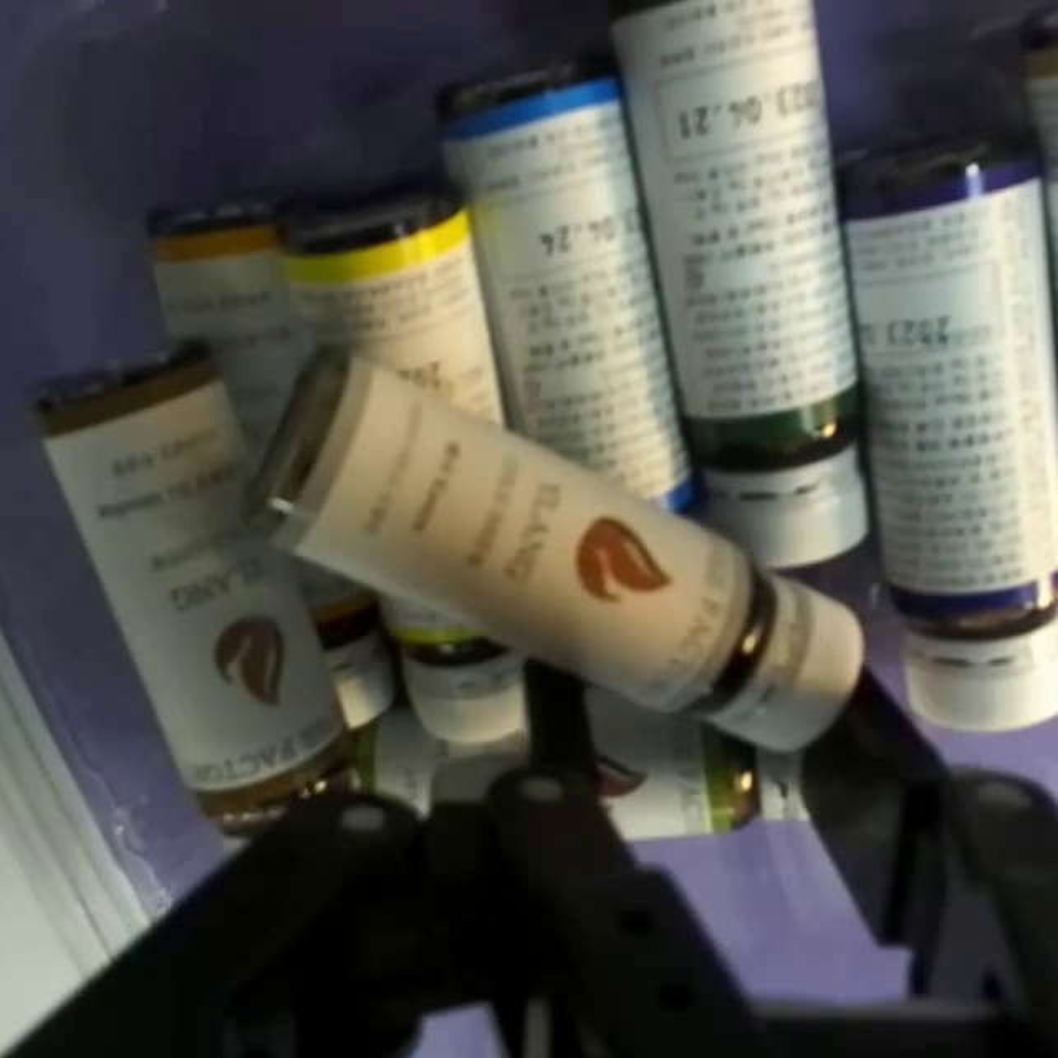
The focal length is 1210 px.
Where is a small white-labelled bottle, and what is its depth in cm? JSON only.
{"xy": [942, 196], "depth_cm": 14.4}
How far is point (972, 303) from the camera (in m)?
0.148
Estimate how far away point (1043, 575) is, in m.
0.161
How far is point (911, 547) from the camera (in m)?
0.163
